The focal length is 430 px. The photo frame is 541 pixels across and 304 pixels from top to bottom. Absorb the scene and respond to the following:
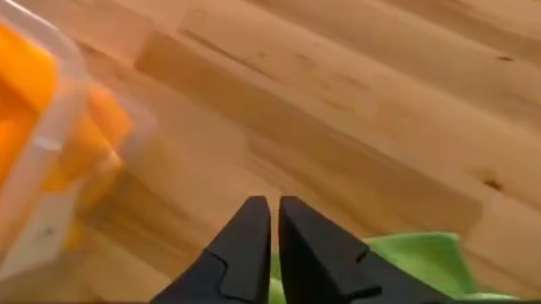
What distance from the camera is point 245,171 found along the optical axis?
1.091ft

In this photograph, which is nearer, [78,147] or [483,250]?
[78,147]

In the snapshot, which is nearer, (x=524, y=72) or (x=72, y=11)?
(x=524, y=72)

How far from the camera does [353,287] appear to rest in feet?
0.211

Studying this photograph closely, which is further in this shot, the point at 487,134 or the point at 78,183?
the point at 487,134

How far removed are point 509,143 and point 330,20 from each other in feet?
0.507

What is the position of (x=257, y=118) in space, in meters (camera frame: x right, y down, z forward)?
(-0.011, -0.026, 0.335)

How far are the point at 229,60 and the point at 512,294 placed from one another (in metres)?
0.260

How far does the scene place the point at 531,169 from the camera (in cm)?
30.5

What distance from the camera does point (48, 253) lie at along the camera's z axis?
280mm

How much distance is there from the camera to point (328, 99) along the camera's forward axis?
1.077 ft

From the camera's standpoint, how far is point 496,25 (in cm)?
31.6

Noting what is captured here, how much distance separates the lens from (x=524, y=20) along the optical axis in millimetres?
313

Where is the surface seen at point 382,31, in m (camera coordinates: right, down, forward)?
(0.083, -0.091, 0.327)

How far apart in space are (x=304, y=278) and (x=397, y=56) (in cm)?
27.5

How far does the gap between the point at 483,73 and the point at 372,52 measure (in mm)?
78

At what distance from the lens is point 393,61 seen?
0.324m
